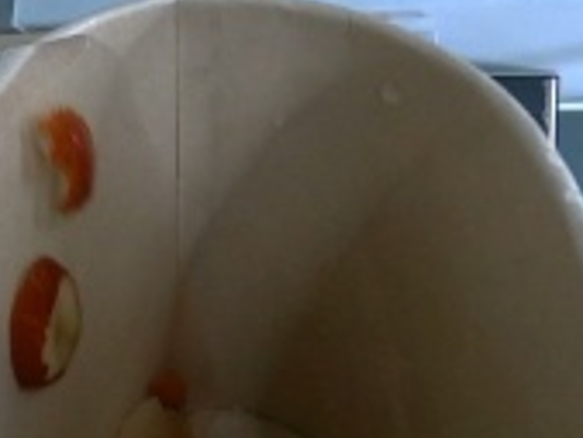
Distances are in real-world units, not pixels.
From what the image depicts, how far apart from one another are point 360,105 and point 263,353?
55 millimetres

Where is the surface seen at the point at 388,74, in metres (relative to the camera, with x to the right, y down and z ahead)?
(0.012, -0.019, 0.100)

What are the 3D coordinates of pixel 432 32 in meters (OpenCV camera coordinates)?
(0.268, -0.367, 1.552)

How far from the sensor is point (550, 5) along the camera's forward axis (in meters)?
1.41

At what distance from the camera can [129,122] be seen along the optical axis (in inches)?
4.06

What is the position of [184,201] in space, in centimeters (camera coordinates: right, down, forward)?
(-1.8, -0.3, 12.1)

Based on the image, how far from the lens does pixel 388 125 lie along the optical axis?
0.339ft

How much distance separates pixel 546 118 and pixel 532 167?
6.081 feet

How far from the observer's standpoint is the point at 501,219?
92 millimetres

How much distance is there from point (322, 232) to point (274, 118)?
2.0 centimetres

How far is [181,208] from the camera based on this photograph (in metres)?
0.12

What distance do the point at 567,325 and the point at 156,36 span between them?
0.06 m

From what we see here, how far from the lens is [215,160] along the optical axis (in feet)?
0.39

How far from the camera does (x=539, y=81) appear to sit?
1.84 metres

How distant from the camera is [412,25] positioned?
58.34 inches

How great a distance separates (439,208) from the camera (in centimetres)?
10.0

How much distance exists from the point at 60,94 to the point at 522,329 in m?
0.06

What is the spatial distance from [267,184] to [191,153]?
1.3 centimetres
